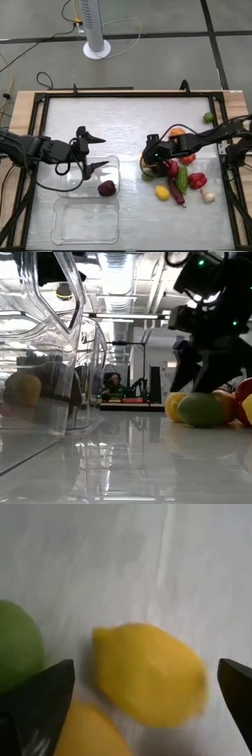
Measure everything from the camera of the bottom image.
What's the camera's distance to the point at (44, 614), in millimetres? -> The z-distance from the camera to the point at (44, 614) is 147 mm.
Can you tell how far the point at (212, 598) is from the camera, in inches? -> The point at (212, 598) appears at a camera distance of 7.1 in.
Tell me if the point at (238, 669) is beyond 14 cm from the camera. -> No
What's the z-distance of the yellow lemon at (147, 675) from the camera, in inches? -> The depth of the yellow lemon at (147, 675) is 4.3 in.
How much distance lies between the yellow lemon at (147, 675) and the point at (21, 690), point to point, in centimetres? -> The segment joining the yellow lemon at (147, 675) and the point at (21, 690) has a length of 5.8 cm.
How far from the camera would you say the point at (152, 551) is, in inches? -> The point at (152, 551) lies at roughly 6.9 in from the camera.
